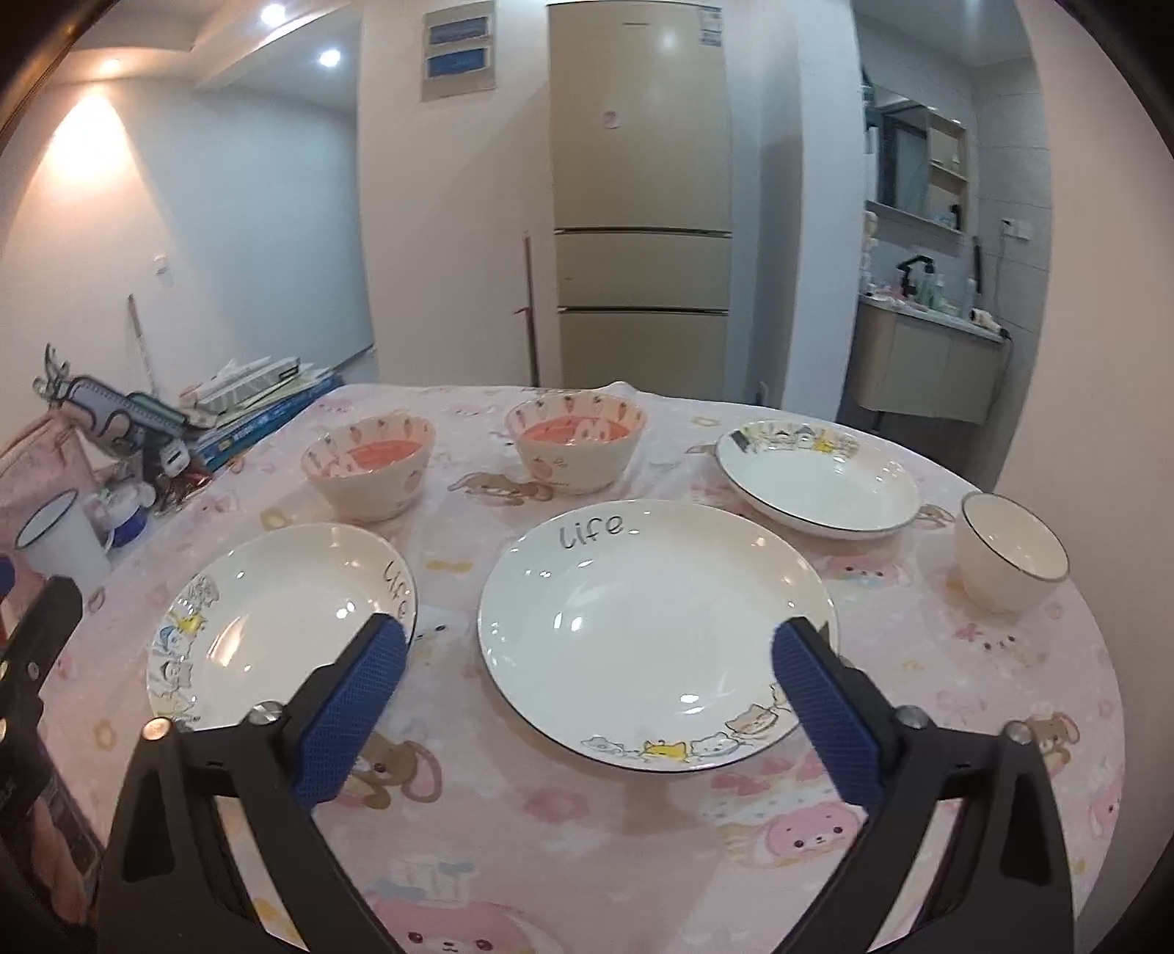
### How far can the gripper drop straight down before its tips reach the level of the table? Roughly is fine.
4 inches

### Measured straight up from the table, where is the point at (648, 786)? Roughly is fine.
0 inches

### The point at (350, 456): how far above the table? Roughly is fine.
1 inch

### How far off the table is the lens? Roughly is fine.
8 inches

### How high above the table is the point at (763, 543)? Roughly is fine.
1 inch

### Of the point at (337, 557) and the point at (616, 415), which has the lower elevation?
The point at (337, 557)

